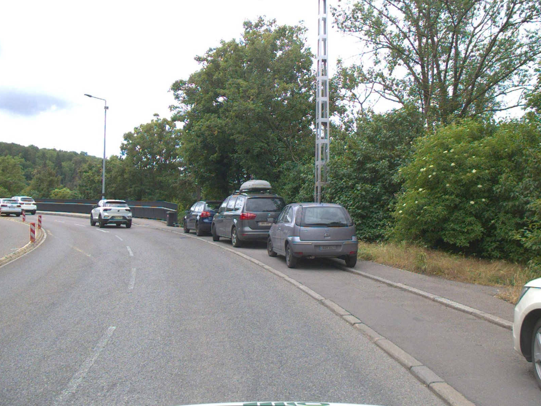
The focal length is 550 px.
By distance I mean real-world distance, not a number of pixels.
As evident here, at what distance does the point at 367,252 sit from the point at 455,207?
2.38m

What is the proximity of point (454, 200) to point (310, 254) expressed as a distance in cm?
342

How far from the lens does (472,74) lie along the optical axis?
904 inches

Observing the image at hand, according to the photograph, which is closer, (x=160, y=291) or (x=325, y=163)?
(x=160, y=291)

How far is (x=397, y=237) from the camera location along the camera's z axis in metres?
14.4

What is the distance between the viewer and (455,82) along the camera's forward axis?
23441 millimetres

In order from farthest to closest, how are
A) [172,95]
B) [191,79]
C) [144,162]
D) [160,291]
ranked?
[144,162], [172,95], [191,79], [160,291]

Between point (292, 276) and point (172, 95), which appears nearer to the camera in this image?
point (292, 276)

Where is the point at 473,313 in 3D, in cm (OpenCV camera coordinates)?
(273, 141, 741)

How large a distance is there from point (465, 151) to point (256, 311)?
731cm

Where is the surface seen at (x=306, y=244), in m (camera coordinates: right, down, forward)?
(0.79, 0.88, 12.09)

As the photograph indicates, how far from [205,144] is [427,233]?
52.3 feet

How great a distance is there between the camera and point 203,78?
79.6 ft

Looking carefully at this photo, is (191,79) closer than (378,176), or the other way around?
(378,176)

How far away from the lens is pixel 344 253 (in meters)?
12.2

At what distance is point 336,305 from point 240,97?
14224 mm

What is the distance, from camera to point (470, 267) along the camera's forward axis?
11.6 meters

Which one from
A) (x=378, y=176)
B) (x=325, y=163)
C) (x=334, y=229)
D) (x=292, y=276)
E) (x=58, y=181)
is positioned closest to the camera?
(x=292, y=276)

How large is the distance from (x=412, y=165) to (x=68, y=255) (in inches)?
390

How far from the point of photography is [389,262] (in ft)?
43.1

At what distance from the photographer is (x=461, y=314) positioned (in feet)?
24.1

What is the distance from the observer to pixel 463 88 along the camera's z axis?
2287 centimetres

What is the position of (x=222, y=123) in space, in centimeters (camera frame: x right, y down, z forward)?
(-181, -286, 2072)
